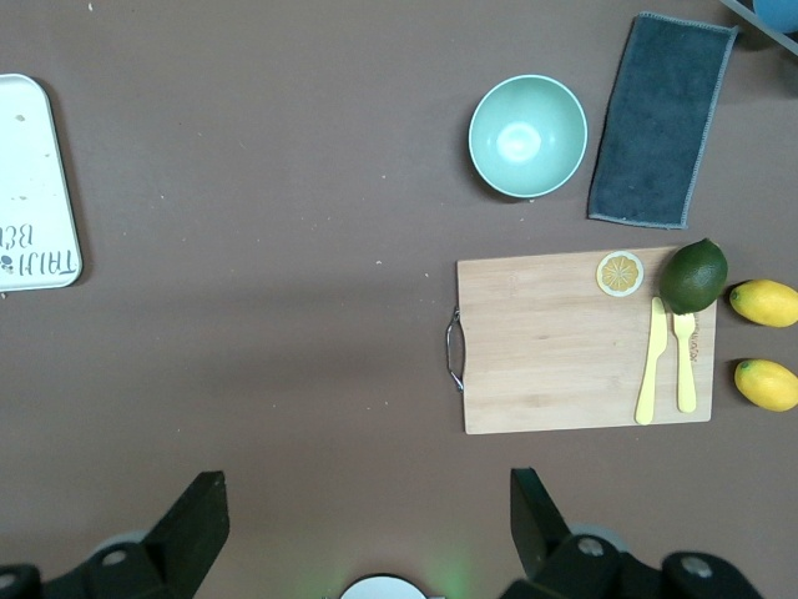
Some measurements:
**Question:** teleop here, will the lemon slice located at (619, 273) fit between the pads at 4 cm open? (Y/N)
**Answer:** N

